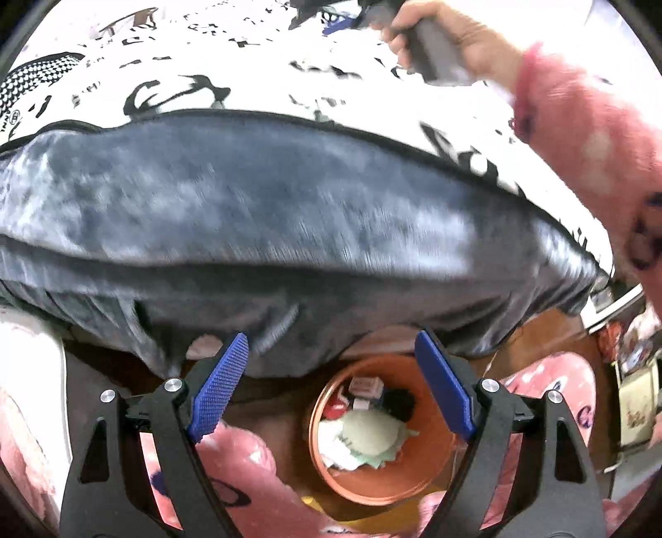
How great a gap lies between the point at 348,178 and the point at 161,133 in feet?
0.405

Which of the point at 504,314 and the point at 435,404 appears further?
the point at 435,404

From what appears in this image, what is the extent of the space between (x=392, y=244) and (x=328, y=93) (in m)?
0.153

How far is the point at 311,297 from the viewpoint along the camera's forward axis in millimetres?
160

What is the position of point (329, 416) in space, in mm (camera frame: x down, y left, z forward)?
(252, 6, 384)

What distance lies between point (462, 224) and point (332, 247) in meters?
0.099

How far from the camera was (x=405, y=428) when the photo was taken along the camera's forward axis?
0.392 meters

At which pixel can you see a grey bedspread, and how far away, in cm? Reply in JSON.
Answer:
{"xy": [265, 215], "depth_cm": 12.5}

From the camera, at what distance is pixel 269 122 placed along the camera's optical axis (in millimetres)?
132

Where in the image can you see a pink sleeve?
(579, 137)

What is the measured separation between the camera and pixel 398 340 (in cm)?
39.7

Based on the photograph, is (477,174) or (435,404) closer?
(477,174)

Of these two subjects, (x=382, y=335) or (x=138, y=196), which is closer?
(x=138, y=196)

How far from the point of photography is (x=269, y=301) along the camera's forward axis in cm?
15.7

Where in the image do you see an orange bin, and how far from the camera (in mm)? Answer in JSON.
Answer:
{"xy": [430, 446], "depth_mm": 337}

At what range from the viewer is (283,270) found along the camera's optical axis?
13.9cm

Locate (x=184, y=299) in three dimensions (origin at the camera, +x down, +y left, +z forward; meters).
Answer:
(0.019, 0.094, 0.141)

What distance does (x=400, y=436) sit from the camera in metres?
0.376

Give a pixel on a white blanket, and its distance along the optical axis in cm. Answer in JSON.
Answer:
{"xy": [257, 83], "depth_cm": 17.5}

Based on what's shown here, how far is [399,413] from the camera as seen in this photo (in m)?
0.404

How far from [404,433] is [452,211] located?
40.9 centimetres
